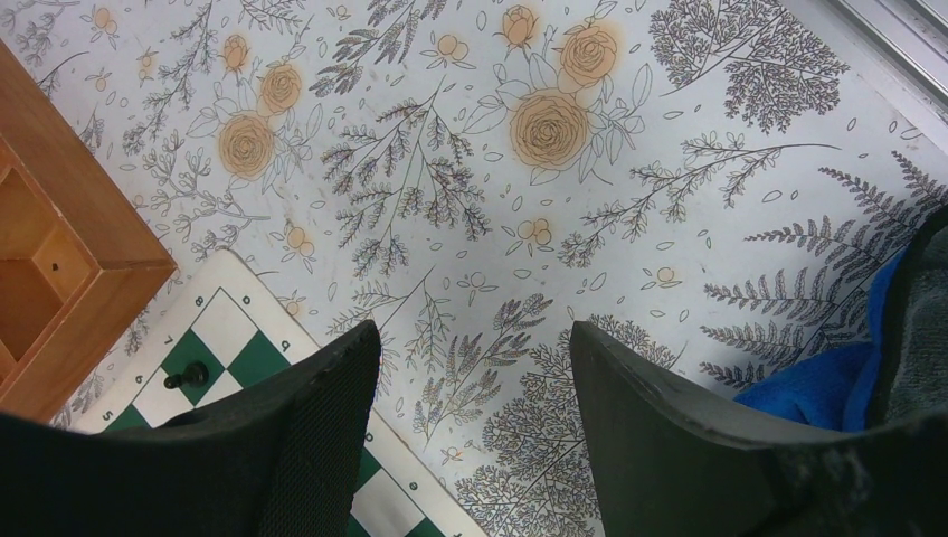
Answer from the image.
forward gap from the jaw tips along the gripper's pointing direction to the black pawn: 2.5 inches
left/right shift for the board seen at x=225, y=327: Left 6.2 inches
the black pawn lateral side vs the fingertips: Left
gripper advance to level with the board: 3.3 inches
